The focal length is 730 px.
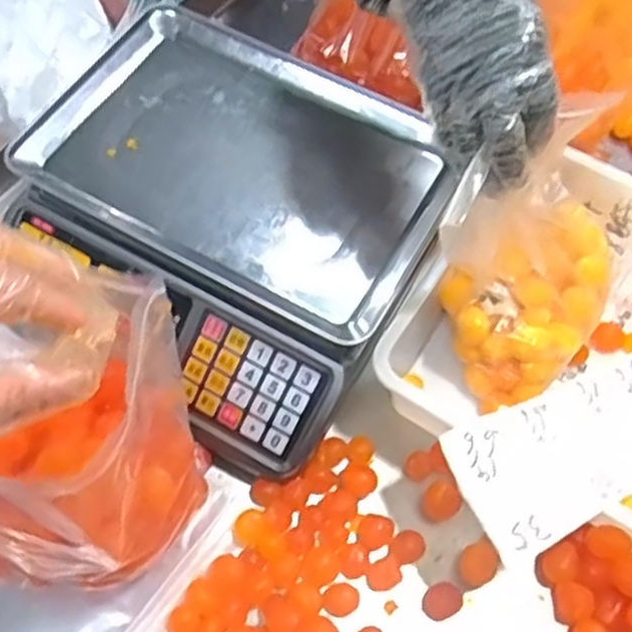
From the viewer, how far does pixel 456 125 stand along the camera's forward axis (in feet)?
1.633

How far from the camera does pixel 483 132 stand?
488 mm

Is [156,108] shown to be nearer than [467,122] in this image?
No

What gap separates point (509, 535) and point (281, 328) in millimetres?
227

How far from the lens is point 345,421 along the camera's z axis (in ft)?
2.202

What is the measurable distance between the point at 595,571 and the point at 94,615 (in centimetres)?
39.9

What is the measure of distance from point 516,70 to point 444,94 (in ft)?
0.155

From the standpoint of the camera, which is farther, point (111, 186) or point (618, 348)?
point (618, 348)

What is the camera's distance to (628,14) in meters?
0.867

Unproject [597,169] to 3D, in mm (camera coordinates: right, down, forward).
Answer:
(257, -133, 697)

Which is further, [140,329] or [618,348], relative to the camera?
[618,348]

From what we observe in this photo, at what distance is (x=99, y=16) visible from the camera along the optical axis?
1.107m

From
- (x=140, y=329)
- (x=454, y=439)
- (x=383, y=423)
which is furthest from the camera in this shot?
(x=383, y=423)

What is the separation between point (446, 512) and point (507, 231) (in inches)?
9.11

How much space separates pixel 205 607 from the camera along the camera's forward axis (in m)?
0.548

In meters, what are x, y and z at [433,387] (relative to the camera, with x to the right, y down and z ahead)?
(0.107, 0.066, 0.680)

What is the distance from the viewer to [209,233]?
586mm

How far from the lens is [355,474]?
2.016ft

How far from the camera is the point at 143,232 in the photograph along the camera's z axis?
1.935 ft

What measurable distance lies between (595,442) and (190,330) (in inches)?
13.19

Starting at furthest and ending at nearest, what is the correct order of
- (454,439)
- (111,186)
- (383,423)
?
(383,423)
(111,186)
(454,439)

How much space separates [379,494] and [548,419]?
0.494 ft

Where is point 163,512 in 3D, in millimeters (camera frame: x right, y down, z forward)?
(-103, 133, 485)
